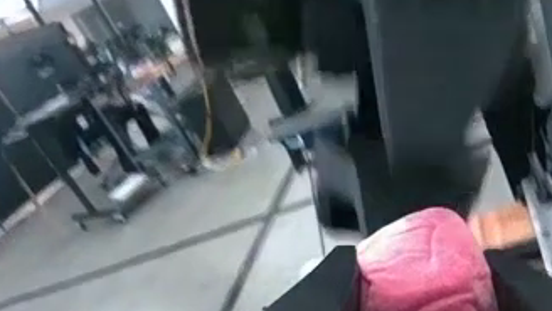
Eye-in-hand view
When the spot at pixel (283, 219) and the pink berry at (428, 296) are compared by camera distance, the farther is the spot at pixel (283, 219).
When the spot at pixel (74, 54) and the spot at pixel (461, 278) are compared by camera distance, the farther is the spot at pixel (74, 54).
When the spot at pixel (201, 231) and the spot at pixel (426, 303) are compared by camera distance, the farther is the spot at pixel (201, 231).
